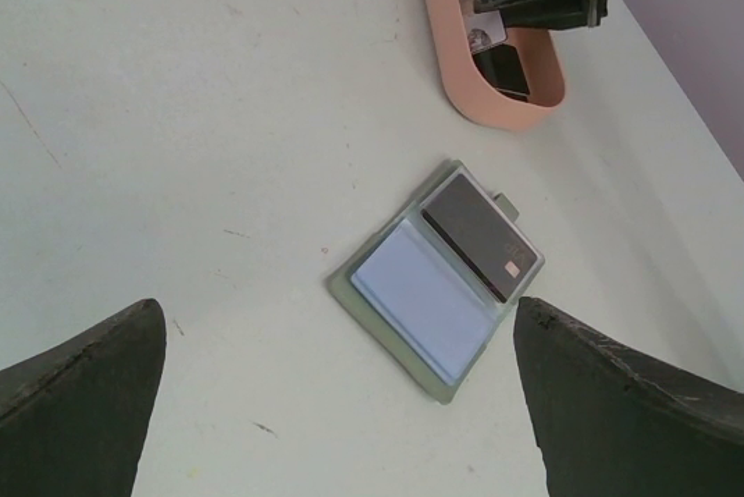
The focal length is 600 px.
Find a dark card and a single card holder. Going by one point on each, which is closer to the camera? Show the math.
Dark card: at (480, 240), depth ≈ 42.3 cm
Single card holder: at (394, 337), depth ≈ 37.0 cm
Depths: 37.0 < 42.3
Closer to the camera: single card holder
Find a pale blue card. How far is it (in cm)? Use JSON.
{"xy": [430, 301], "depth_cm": 38.8}
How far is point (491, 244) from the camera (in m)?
0.43
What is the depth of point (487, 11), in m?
0.48
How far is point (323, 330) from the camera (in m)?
0.36
